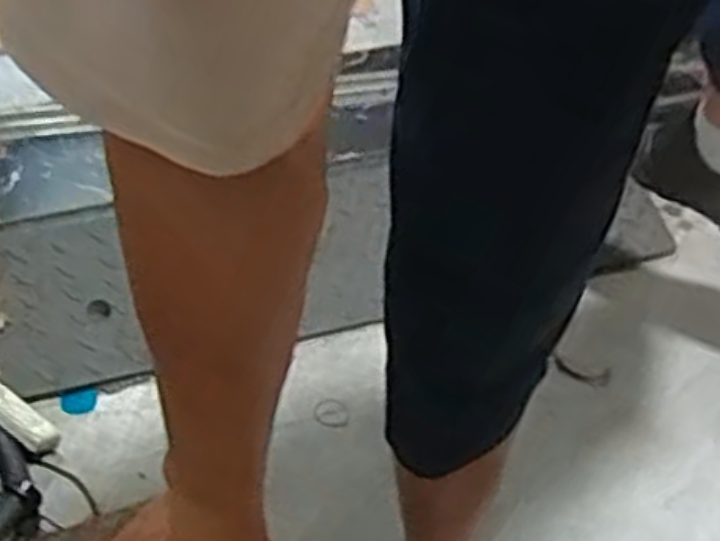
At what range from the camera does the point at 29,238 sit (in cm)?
130.0

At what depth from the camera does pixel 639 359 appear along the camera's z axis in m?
1.381

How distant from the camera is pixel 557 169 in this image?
0.673 m

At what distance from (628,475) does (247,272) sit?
2.972 feet

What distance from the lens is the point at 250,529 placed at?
54.8 cm

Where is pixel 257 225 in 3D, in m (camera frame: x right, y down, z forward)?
(-0.048, -0.020, 0.464)

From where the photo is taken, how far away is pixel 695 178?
1.285 m

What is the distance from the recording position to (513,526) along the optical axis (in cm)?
118.3

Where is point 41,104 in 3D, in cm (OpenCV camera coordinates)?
(-48.4, -25.0, 152.0)

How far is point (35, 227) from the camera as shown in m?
1.312

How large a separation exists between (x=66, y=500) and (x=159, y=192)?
79.0 cm

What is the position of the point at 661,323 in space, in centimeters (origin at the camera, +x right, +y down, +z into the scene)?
(39.8, 7.7, 142.8)

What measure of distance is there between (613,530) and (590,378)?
22.9cm

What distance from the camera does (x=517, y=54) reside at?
65.7 centimetres

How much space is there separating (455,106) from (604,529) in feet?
2.242

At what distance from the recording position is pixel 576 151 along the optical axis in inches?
26.25
